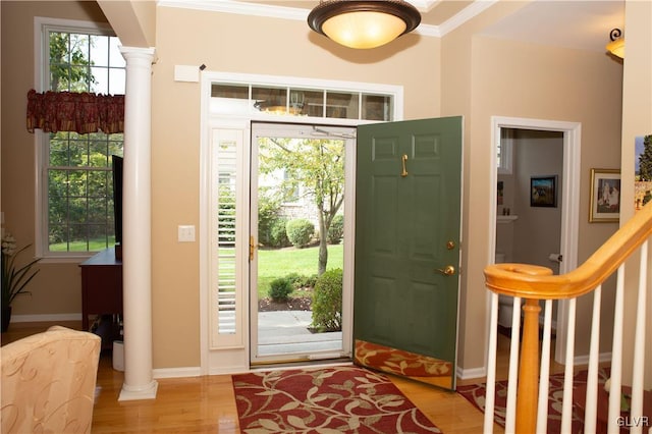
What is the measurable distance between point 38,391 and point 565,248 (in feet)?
13.3

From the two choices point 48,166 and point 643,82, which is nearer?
point 643,82

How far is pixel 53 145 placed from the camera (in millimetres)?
5375

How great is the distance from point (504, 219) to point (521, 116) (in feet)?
7.07

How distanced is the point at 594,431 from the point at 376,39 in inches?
94.5

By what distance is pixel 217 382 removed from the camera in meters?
3.80

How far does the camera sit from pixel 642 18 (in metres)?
2.32

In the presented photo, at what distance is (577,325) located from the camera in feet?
14.3

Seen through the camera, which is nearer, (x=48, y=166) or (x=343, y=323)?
(x=343, y=323)

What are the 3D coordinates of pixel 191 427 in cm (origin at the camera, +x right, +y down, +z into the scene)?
(-86, 134, 307)

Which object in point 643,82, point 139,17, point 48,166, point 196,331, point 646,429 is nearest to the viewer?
point 646,429

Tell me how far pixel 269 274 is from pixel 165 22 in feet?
9.07

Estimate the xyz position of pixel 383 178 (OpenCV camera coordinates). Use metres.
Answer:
(0.48, -0.32, 4.02)

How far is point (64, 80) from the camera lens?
17.6ft

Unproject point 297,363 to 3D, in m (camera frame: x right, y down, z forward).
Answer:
(-0.25, 1.28, 4.22)

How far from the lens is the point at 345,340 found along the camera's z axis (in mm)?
4387

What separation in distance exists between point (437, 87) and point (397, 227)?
4.48ft

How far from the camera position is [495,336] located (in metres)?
1.41

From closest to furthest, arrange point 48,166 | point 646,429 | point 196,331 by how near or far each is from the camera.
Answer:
1. point 646,429
2. point 196,331
3. point 48,166

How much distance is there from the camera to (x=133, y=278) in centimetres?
350

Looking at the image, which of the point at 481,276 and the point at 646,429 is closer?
the point at 646,429

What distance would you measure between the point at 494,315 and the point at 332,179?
12.0 ft

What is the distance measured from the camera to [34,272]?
5316 mm
